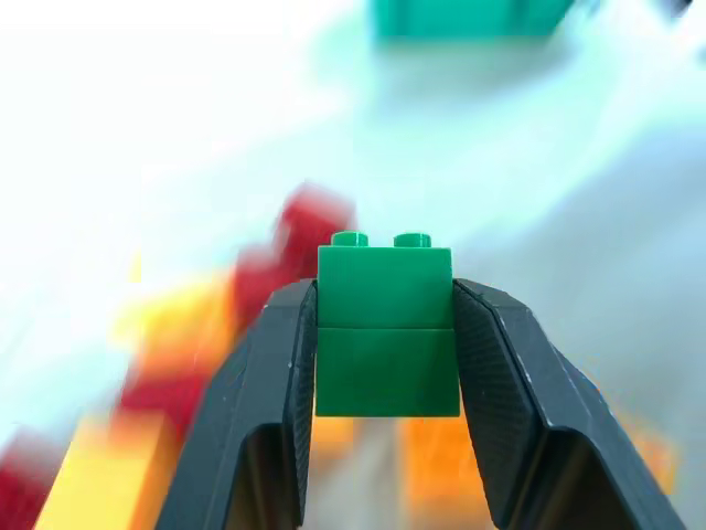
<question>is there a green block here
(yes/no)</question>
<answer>yes</answer>
